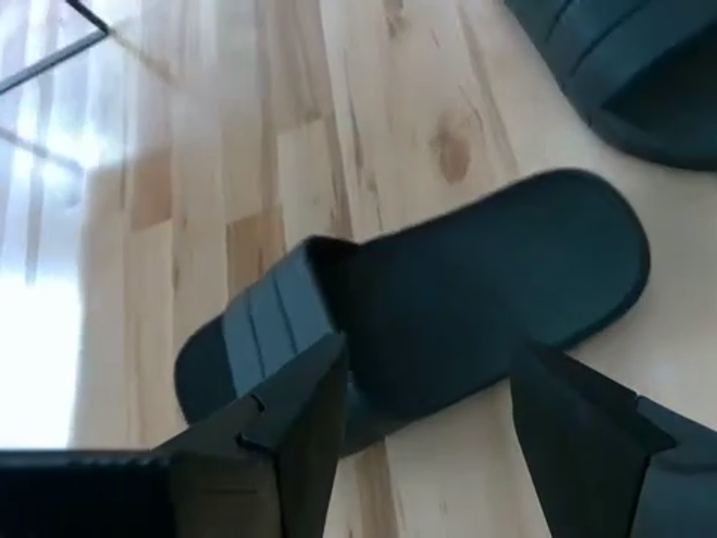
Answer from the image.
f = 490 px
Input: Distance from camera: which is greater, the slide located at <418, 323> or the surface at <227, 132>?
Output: Farther: the surface at <227, 132>
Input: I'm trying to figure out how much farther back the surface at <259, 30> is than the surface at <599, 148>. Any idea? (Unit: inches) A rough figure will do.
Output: Roughly 5in farther from the camera.
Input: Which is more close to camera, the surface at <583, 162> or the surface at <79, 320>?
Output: The surface at <583, 162>, it seems.
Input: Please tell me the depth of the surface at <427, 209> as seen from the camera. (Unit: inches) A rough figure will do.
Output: Somewhere near 10in.
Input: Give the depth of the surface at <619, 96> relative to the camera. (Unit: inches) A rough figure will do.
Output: I'd estimate 8in.
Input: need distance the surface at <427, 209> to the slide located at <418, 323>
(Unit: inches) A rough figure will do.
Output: 3in
